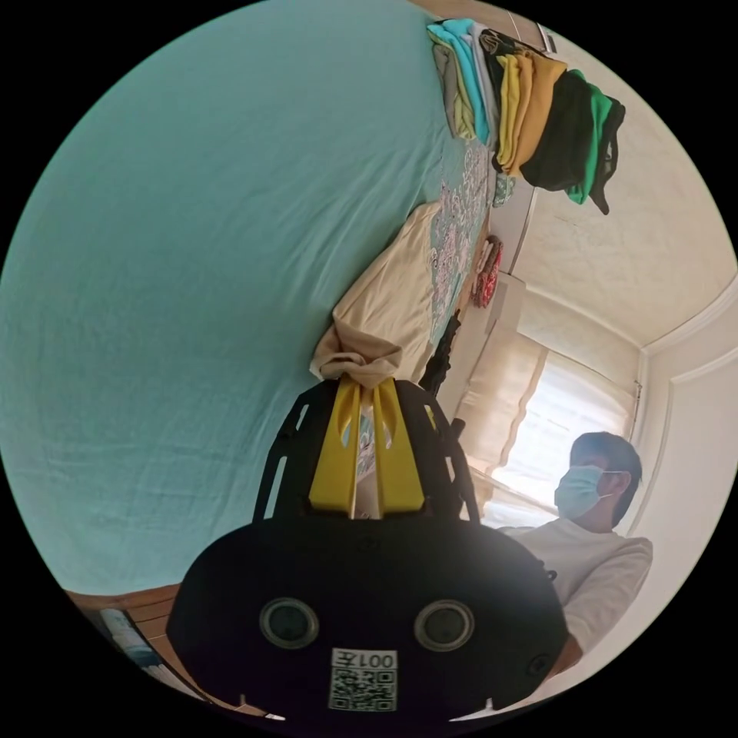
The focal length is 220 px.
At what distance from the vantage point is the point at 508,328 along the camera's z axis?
1656 mm

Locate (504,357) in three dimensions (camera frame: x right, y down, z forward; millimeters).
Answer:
(1112, -156, 1633)

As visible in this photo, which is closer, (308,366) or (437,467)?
(437,467)

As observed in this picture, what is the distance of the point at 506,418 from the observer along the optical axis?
155.4cm

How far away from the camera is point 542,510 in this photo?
1.339 metres

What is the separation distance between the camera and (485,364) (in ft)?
5.487

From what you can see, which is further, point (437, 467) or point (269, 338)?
point (269, 338)

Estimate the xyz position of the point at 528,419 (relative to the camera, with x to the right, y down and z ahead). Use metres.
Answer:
(1.286, 0.360, 1.503)

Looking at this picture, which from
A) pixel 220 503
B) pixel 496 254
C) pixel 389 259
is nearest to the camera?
pixel 220 503

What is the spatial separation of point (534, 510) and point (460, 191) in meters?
2.246

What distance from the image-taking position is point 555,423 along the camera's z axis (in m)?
1.432

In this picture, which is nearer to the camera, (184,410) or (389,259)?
(184,410)

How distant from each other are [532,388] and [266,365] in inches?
78.27

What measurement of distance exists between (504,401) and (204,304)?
1911 mm

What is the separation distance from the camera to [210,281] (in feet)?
0.225

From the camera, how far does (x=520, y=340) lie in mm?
1615

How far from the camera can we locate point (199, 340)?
0.073 m

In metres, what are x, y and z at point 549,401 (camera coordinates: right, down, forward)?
(1.492, 0.219, 1.471)

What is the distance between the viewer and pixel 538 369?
5.038 ft

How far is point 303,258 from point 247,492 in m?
0.156

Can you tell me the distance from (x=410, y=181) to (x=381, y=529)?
0.916ft

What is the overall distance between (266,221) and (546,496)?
2.315 m

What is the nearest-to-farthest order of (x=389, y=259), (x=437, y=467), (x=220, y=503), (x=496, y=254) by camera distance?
(x=437, y=467) < (x=220, y=503) < (x=389, y=259) < (x=496, y=254)
